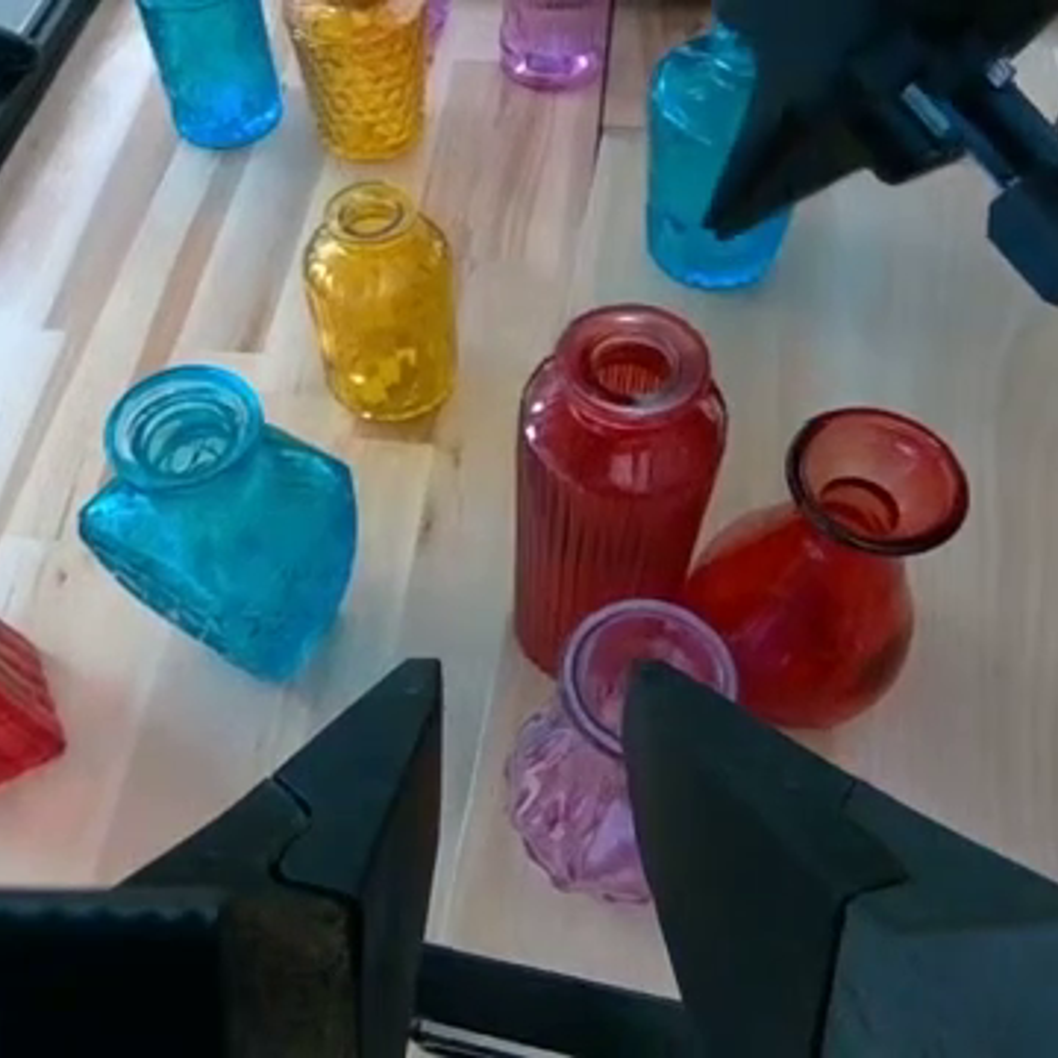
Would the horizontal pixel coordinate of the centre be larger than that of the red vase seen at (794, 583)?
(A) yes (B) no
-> B
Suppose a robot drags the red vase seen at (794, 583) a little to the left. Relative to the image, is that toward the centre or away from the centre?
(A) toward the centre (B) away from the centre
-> A
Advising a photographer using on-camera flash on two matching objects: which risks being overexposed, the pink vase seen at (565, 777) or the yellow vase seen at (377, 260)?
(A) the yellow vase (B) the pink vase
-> B
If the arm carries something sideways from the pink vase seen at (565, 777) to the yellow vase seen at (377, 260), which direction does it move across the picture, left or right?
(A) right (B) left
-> B
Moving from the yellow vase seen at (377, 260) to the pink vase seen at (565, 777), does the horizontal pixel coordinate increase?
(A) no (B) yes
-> B
